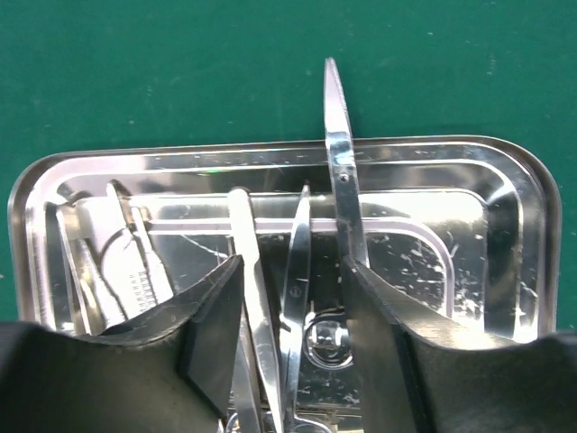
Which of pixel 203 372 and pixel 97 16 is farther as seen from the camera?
pixel 97 16

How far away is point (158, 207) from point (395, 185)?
0.112 meters

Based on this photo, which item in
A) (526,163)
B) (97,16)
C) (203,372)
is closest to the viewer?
(203,372)

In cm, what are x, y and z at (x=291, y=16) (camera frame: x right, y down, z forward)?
(-0.2, -8.9, 15.3)

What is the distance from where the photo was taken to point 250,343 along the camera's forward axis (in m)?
0.169

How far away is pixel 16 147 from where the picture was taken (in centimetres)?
17.9

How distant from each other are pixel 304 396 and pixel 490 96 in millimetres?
159

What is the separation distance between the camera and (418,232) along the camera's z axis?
155 millimetres

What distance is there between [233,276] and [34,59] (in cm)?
15.3

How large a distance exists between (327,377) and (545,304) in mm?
101

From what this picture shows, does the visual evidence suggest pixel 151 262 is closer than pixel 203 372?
No

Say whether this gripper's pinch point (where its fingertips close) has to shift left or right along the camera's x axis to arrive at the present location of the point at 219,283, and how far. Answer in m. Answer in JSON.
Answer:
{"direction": "left", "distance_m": 0.022}

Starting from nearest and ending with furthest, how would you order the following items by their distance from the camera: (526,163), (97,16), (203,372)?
(203,372), (526,163), (97,16)

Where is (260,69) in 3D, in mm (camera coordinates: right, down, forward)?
(-16, -68, 157)

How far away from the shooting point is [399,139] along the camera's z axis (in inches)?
5.92

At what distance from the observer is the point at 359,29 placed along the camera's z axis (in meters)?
0.149

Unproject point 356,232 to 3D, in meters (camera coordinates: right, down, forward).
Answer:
(0.026, 0.004, 0.151)

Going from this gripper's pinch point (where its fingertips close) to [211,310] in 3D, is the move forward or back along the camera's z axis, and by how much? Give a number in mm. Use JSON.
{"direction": "back", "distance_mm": 58}

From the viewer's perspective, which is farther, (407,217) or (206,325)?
(407,217)

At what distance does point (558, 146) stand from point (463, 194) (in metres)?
0.041

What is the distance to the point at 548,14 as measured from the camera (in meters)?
0.138

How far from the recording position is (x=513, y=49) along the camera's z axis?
0.141m

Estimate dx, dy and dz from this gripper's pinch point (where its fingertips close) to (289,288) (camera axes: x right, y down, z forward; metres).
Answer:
(-0.001, 0.013, 0.015)

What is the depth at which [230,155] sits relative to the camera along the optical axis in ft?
0.531

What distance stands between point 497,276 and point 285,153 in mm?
107

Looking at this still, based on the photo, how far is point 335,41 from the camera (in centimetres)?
15.1

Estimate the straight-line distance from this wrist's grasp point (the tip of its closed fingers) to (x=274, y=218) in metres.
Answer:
0.026
